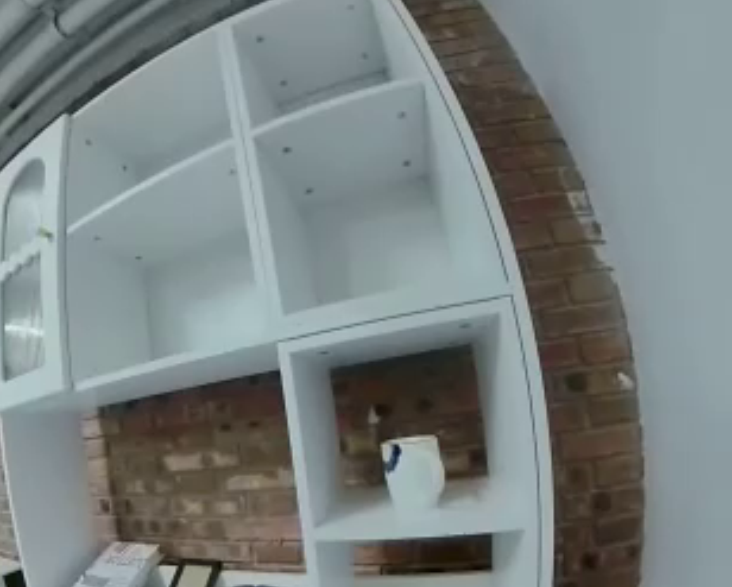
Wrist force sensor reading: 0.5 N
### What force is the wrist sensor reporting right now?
The wrist force sensor is reporting 0.5 N.

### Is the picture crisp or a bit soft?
A bit soft and blurry.

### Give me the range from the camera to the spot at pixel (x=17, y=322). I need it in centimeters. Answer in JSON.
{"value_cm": 53.8}

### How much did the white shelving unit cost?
I can't tell the shelving unit's price from a photo.

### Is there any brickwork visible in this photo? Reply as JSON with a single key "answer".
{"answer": "yes"}

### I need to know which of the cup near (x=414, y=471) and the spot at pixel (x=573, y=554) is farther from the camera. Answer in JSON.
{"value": "spot at pixel (x=573, y=554)"}

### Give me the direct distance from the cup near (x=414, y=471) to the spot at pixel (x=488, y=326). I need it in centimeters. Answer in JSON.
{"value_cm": 21.2}

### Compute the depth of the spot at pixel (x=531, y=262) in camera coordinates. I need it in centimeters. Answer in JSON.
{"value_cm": 76.4}

